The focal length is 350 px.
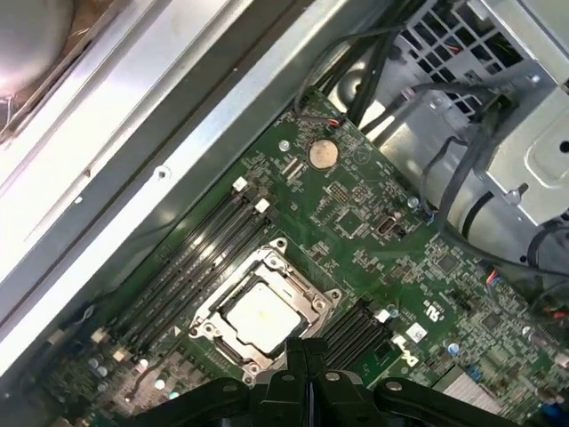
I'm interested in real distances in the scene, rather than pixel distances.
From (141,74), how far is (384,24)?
7.16 inches

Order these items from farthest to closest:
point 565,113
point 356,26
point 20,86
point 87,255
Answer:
point 20,86 → point 356,26 → point 565,113 → point 87,255

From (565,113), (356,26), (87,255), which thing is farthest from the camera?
(356,26)

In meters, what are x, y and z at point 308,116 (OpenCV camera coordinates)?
(0.016, -0.067, 0.231)

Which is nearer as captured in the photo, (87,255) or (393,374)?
(87,255)

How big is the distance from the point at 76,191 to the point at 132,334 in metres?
0.12

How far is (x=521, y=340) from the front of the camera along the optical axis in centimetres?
27.1

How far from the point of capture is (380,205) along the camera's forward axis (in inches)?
10.14

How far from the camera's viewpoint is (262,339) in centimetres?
26.1

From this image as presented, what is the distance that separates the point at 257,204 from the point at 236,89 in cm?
14.6

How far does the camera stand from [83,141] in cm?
27.5

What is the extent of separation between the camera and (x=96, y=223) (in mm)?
105

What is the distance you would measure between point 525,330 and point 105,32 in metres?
0.40

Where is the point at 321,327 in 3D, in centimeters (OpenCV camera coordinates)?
(2.9, 8.2, 26.6)

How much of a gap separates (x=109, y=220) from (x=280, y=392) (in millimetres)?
71

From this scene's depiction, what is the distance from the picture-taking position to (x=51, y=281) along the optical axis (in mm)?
107

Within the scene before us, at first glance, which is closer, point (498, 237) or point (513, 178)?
point (513, 178)

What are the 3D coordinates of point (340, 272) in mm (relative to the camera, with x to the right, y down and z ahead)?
(43, 40, 263)

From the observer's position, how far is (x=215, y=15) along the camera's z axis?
0.27m

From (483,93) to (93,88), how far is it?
10.87 inches

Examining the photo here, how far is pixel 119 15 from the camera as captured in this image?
263 millimetres

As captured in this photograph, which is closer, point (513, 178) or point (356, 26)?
point (513, 178)

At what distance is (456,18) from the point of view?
186 millimetres
